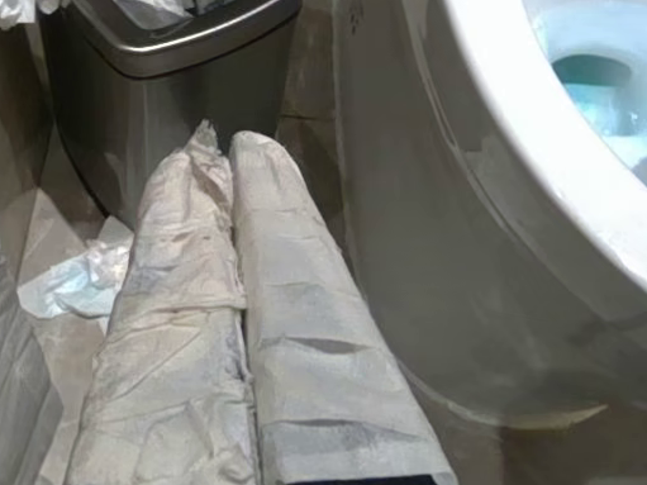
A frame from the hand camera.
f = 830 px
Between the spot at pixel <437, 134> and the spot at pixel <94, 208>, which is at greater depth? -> the spot at pixel <94, 208>
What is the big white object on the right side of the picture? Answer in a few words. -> A toilet
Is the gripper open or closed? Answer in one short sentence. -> The gripper is closed.
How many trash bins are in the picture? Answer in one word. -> One
